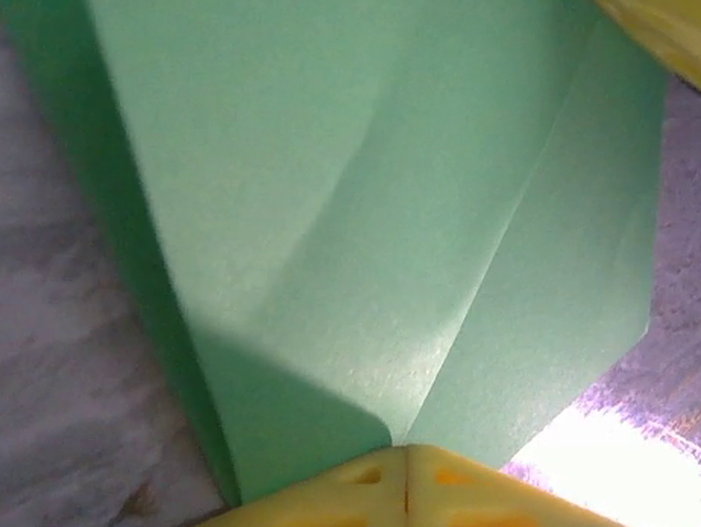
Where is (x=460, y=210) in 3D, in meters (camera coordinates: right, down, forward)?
(0.016, -0.008, 0.084)

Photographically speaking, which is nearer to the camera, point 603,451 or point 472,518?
point 472,518

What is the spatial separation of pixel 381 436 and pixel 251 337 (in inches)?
1.22

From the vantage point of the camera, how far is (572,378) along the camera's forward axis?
0.396 ft

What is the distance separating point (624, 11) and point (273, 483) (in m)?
0.077

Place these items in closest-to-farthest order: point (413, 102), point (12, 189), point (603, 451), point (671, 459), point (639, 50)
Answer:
point (12, 189)
point (413, 102)
point (639, 50)
point (603, 451)
point (671, 459)

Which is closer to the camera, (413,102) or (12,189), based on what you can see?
(12,189)

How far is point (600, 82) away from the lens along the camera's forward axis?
9.3 centimetres

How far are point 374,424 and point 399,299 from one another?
1.9cm

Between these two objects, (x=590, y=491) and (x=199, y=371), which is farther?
(x=590, y=491)

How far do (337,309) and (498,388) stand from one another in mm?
44

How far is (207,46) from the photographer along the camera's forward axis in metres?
0.056

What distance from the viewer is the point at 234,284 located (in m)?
0.065

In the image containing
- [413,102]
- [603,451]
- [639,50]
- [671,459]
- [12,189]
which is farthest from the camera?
[671,459]

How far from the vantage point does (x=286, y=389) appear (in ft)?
0.243

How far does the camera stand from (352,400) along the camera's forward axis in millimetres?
82

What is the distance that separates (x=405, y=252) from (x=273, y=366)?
0.075ft

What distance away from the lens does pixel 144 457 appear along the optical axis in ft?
0.217

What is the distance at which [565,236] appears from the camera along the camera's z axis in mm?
102

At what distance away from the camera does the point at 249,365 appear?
70 millimetres

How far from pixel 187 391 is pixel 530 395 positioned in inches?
2.77

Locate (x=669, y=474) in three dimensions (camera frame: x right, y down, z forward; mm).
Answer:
(102, 67, 182)

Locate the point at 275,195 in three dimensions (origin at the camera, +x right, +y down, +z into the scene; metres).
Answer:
(-0.008, -0.007, 0.065)
